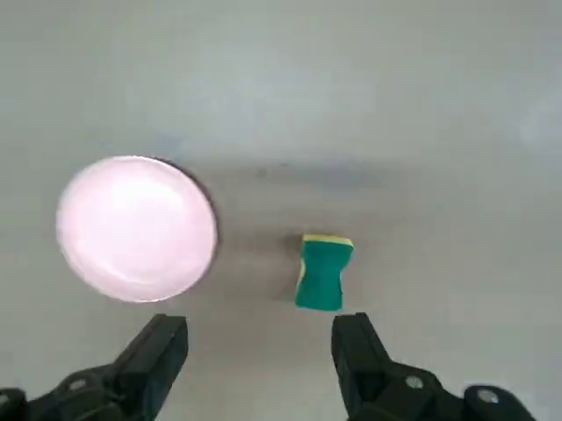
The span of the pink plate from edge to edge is twenty-one centimetres.
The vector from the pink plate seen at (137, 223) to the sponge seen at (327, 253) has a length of twenty-six centimetres.
